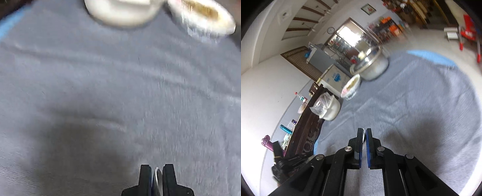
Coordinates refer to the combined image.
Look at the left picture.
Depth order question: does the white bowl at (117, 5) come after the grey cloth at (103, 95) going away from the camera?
yes
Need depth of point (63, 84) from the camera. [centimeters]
about 28.0 cm
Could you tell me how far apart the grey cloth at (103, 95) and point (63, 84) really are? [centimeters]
about 6.0 cm
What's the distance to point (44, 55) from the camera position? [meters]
about 0.306 m
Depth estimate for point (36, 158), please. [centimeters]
about 21.3 cm
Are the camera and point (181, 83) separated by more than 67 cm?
no
